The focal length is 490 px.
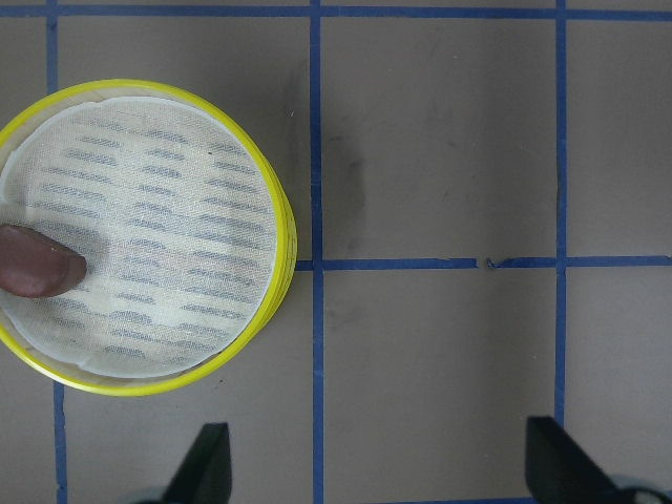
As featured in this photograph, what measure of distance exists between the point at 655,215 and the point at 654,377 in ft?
0.531

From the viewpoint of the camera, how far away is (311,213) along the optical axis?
0.461 m

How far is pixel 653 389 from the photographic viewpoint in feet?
1.589

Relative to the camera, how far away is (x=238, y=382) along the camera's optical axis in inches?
18.26

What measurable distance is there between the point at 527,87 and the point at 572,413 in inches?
12.72

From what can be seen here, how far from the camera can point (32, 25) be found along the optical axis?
442mm

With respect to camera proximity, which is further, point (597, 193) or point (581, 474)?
point (597, 193)

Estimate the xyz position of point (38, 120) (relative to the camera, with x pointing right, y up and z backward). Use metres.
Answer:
(-0.215, 0.091, -0.342)

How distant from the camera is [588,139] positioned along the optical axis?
1.544 ft

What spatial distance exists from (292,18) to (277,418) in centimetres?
37.9

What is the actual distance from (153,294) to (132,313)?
21 millimetres

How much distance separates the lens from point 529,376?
478 millimetres

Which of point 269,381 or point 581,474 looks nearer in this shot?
point 581,474

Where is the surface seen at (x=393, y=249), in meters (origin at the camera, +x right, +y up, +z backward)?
(0.049, -0.001, -0.466)

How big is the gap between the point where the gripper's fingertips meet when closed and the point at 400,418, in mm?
334

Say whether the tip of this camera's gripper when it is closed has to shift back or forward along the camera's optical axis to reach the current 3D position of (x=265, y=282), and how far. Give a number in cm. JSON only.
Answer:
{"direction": "forward", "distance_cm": 20.7}

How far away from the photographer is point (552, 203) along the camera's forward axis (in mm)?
471

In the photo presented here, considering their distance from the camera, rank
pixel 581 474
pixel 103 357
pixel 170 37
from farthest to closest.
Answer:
pixel 170 37
pixel 103 357
pixel 581 474

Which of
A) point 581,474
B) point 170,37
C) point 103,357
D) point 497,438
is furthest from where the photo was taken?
point 497,438

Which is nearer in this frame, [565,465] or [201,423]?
[565,465]

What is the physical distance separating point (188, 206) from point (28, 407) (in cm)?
27.1

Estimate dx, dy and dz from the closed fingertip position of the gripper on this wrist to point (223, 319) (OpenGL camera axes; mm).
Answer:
(-101, 7, -206)

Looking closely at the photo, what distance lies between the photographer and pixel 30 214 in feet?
1.175

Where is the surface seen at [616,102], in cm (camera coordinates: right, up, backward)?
(26.7, 14.3, -47.1)

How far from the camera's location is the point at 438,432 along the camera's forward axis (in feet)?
1.559

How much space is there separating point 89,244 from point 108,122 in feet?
0.301

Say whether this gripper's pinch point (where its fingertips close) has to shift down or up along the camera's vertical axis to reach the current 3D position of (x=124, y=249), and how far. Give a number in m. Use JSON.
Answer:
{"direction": "up", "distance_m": 0.060}
